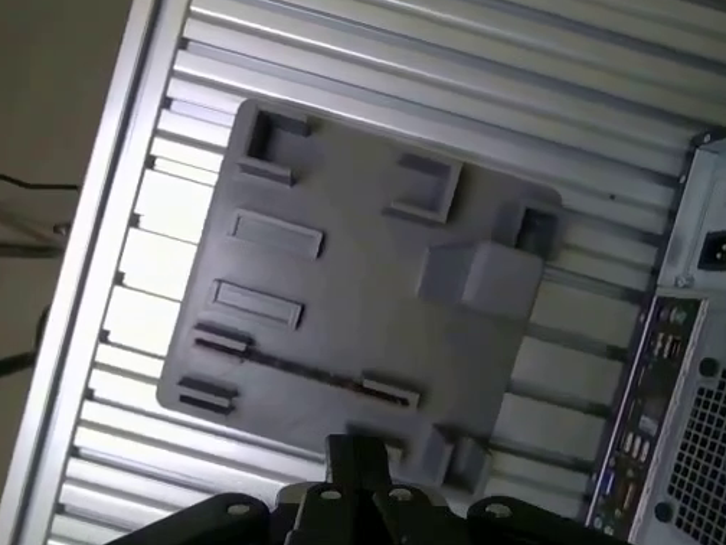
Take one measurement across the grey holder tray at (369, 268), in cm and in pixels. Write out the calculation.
Actual span ≈ 21.5 cm
Edges: (198, 248), (518, 344)
Apparent span = √((518 - 198)² + (344 - 248)²) = 334 px
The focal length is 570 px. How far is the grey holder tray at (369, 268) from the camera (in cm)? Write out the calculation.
Depth = focal length · actual span / apparent span = 570 · 21.5 / 334 = 36.7 cm
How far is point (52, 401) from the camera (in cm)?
37.5
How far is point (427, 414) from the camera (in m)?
0.368
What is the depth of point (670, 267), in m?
0.363
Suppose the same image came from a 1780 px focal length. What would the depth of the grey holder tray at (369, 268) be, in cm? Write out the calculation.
Depth = focal length · actual span / apparent span = 1780 · 21.5 / 334 = 114.6 cm
